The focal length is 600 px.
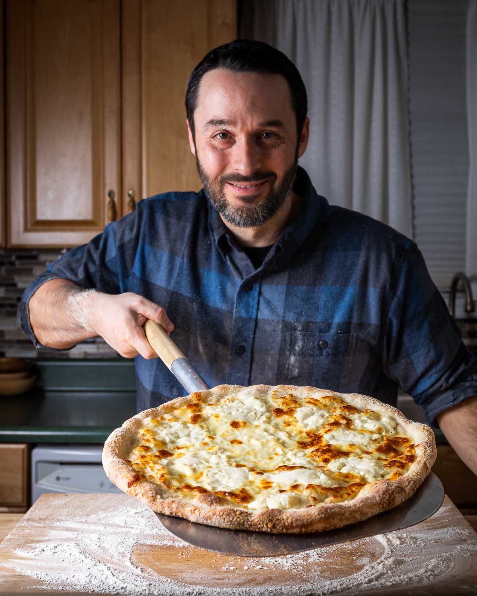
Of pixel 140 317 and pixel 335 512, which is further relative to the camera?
pixel 140 317

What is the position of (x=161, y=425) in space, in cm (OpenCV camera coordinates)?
(-16, 26, 123)

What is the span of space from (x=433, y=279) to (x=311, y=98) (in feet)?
3.70

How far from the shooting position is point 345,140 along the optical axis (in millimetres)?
3035

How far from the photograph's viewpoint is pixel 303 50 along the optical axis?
118 inches

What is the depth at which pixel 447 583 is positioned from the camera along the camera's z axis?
1.08 m

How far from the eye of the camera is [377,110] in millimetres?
3023

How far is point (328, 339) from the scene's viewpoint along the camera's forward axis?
1673 mm

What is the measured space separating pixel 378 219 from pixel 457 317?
0.65 meters

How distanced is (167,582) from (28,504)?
136cm

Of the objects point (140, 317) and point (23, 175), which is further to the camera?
point (23, 175)

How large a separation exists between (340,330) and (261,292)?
0.81 ft

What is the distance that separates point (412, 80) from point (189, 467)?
265 centimetres

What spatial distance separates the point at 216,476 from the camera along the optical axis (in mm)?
1044

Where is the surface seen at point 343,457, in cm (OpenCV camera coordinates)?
(19, 29, 110)

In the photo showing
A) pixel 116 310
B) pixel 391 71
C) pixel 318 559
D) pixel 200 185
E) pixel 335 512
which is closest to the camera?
pixel 335 512

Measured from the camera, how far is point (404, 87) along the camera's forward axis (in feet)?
9.92

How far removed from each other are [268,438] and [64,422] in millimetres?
1358

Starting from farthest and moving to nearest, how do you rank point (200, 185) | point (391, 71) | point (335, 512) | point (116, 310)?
point (391, 71) → point (200, 185) → point (116, 310) → point (335, 512)

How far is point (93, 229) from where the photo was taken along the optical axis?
2.59 metres

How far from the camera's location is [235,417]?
125 centimetres

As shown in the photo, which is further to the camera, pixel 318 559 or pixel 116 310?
pixel 116 310

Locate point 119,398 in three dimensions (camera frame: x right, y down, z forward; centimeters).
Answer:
(-56, 47, 280)
